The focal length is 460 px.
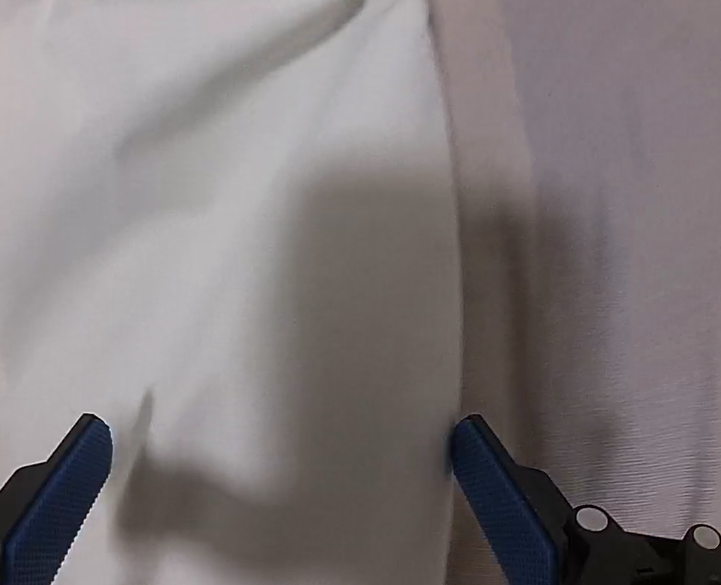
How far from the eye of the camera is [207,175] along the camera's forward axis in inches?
6.04

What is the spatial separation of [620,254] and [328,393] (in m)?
0.107

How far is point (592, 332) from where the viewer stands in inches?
5.41

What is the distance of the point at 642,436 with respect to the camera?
0.129 meters

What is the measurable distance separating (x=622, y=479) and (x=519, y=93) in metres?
0.138

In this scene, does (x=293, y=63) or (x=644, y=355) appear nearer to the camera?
(x=644, y=355)

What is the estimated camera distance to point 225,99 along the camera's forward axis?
155 mm

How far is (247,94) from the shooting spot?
15.6 cm

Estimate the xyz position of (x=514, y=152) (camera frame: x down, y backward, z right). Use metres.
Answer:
(-0.048, -0.150, 0.055)

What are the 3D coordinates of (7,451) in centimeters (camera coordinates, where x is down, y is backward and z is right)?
(6.6, -13.9, -14.1)

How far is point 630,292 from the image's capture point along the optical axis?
136mm

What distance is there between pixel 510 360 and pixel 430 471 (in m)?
0.044

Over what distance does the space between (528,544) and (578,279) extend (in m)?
0.088

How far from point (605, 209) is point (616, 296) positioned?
0.029 metres

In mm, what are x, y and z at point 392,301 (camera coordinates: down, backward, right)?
(3, -148, 10)

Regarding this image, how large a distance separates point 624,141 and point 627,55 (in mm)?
40

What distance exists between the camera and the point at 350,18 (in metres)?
0.159

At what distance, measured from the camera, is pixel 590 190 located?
0.142 metres

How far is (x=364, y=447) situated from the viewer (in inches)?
5.51
